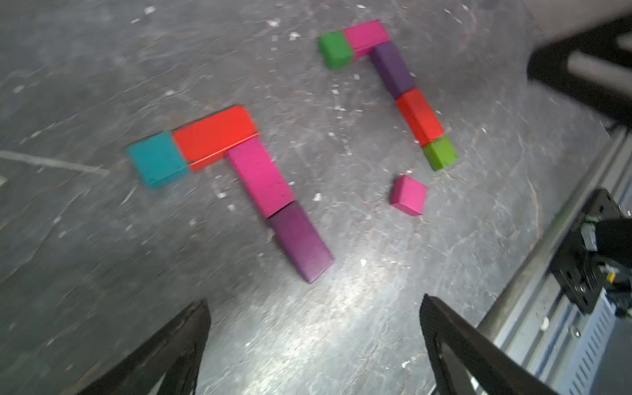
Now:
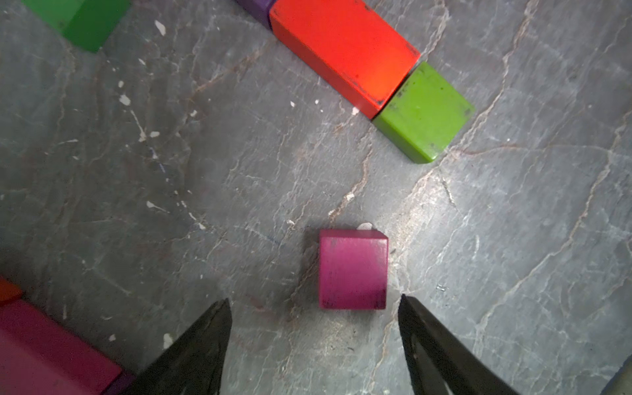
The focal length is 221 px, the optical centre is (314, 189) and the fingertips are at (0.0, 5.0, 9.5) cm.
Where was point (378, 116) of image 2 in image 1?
[428, 145]
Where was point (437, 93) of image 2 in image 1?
[448, 147]
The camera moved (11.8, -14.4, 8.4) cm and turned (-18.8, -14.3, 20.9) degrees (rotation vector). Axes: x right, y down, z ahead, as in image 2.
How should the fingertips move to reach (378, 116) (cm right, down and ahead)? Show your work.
Match in image 1: (428, 145)
Lens distortion: small
Without the rotation = (428, 145) rotated by (18.8, 14.3, -20.9) degrees = (491, -25)
Shift in y = -25 - 116 = -141 px
Pixels from centre = -25 - 189 = -214 px
Depth = (focal length * move down - pixels from centre * move ahead) / shift = (221 * (-14.4) - (-214) * 8.4) / (-141) = (-3182.4 - (-1797.6)) / (-141) = -1384.8 / (-141) = 9.8 cm
Right of the camera: about 2.8 cm
Down from the camera: about -3.0 cm
From the fingertips = (right, down, depth) - fingertips = (2.8, -3.0, 9.8) - (0.0, 5.0, 9.5) = (2.8, -8.0, 0.3) cm
If I closed now, would that point be between the fingertips? no
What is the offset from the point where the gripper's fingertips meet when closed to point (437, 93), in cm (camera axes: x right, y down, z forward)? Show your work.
Match in image 1: (448, 147)
Lens distortion: small
Without the rotation = (448, 147) rotated by (18.8, 14.3, -20.9) degrees = (524, -39)
Shift in y = -39 - 93 = -132 px
Pixels from centre = -39 - 189 = -228 px
Depth = (focal length * move down - pixels from centre * move ahead) / shift = (221 * (-14.4) - (-228) * 8.4) / (-132) = (-3182.4 - (-1915.2)) / (-132) = -1267.2 / (-132) = 9.6 cm
Right of the camera: about 5.3 cm
Down from the camera: about -3.8 cm
From the fingertips = (right, down, depth) - fingertips = (5.3, -3.8, 9.6) - (0.0, 5.0, 9.5) = (5.3, -8.8, 0.1) cm
If I closed now, would that point be between the fingertips? no
